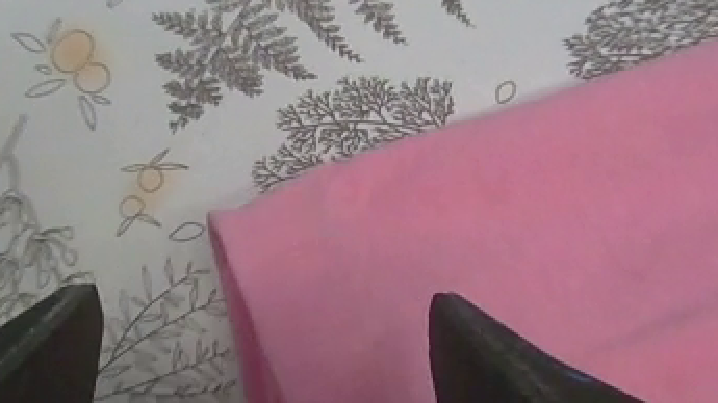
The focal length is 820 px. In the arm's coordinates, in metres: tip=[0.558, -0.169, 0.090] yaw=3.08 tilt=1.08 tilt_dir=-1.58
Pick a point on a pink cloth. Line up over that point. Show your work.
Pink cloth: pixel (712, 225)
Spot straight below the gripper: (288, 328)
Gap right in the image ≈ 0.107 m
Gap up in the image ≈ 0.026 m
Image right, in the arm's axes = (cos(yaw), sin(yaw)) = (cos(3.08), sin(3.08)) = (-0.998, 0.062)
Image up, in the arm's axes = (-sin(yaw), cos(yaw)) = (-0.062, -0.998)
Move = gap right × image right + gap up × image up = 0.107 × (-0.998, 0.062) + 0.026 × (-0.062, -0.998) = (-0.108, -0.019) m
Goal = tip + move = (0.558, -0.169) + (-0.108, -0.019) = (0.450, -0.188) m
Distance to move = √((-0.108)² + (-0.019)²) = 0.110 m
Lined up to begin with (within 0.02 m)? 0.110 ≥ 0.02, so no
